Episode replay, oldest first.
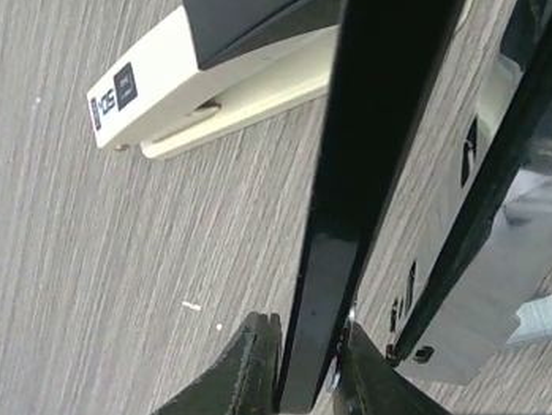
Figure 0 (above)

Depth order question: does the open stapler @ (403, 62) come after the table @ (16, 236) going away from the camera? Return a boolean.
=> false
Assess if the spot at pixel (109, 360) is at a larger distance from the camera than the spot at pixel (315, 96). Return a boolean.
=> true
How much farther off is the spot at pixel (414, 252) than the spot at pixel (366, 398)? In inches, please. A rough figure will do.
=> 4 in
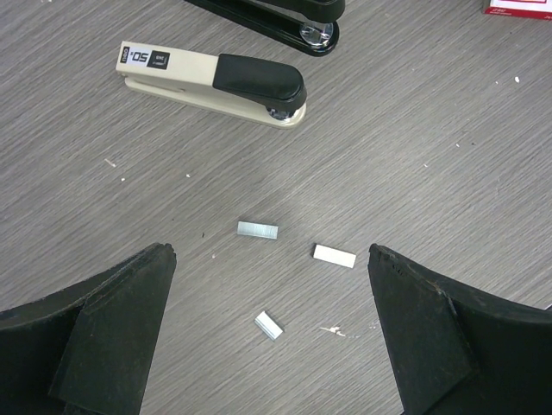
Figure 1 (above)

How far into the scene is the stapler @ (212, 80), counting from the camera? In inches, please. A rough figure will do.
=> 9 in
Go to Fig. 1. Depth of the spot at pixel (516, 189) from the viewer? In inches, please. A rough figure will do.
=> 12 in
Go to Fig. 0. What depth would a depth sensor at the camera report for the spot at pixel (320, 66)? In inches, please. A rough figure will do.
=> 9 in
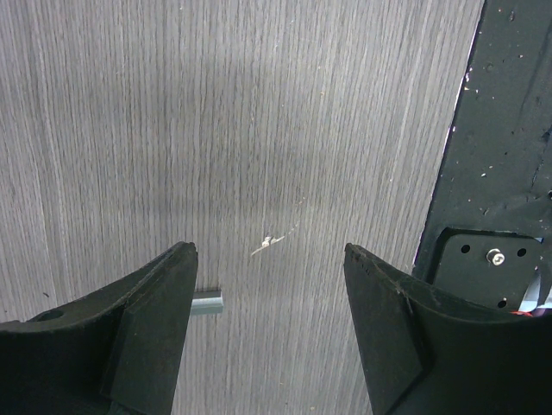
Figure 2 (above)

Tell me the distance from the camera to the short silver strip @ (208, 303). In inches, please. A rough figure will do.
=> 9 in
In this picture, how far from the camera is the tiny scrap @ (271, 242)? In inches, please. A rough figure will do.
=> 8 in
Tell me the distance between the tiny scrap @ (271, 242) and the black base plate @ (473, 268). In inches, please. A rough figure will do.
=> 5 in
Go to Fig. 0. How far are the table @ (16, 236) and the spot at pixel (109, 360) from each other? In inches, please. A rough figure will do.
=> 4 in
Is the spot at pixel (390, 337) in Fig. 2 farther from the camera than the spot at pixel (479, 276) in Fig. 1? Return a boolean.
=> false
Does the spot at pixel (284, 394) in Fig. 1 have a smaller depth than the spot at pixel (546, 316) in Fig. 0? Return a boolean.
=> false
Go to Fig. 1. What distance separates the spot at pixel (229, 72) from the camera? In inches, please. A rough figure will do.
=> 9 in
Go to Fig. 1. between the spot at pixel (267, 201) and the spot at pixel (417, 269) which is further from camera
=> the spot at pixel (267, 201)
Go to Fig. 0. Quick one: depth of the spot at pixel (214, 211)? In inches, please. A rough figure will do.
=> 10 in
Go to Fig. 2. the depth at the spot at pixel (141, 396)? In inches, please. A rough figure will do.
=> 3 in
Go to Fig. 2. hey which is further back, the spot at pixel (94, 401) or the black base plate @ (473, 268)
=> the black base plate @ (473, 268)
